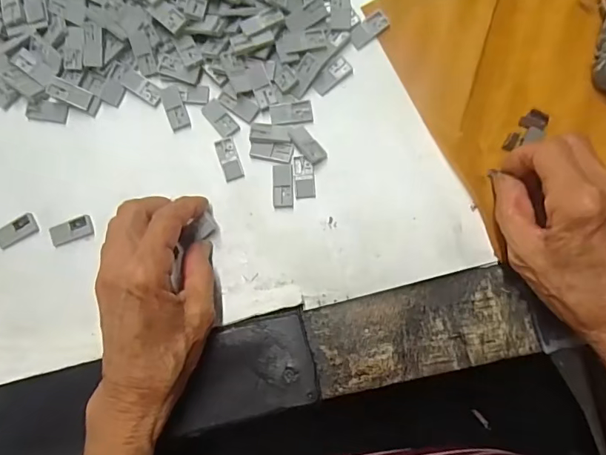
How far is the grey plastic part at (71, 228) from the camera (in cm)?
30.3
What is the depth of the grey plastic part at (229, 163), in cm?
30.2
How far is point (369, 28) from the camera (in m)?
0.310
